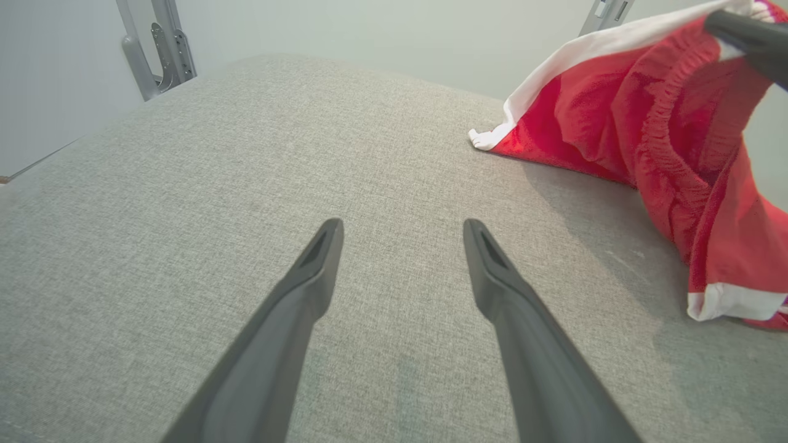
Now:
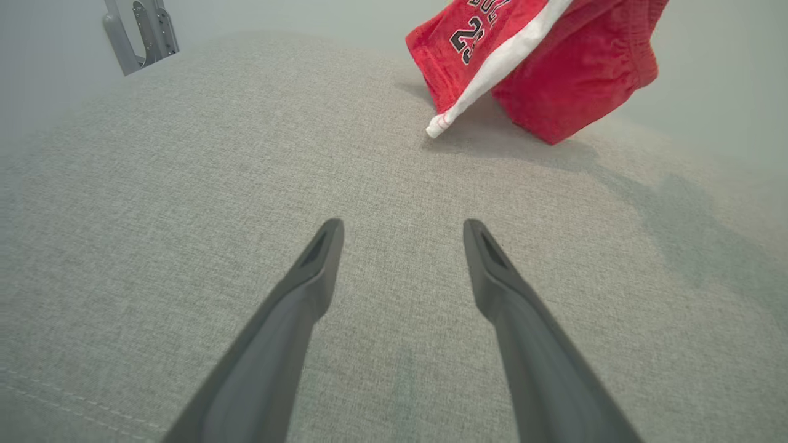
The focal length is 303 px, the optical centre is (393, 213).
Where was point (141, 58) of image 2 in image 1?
[158, 76]
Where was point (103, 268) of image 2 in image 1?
[109, 317]
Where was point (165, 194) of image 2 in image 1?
[174, 235]
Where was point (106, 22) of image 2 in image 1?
[124, 44]
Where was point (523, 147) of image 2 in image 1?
[541, 178]
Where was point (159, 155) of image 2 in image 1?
[170, 193]
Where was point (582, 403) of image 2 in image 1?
on the gripper
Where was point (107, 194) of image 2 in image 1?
[116, 236]
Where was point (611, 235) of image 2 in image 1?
[637, 277]
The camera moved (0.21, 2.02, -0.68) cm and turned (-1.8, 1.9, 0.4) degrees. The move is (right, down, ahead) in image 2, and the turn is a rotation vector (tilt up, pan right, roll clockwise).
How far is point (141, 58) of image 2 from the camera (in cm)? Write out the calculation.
Match in image 1: (158, 76)
Lens distortion: too large to triangulate
Estimated depth ~ 67.0 cm
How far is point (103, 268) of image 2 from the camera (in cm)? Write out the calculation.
Match in image 1: (109, 317)
Lens distortion: too large to triangulate
Estimated depth ~ 14.5 cm
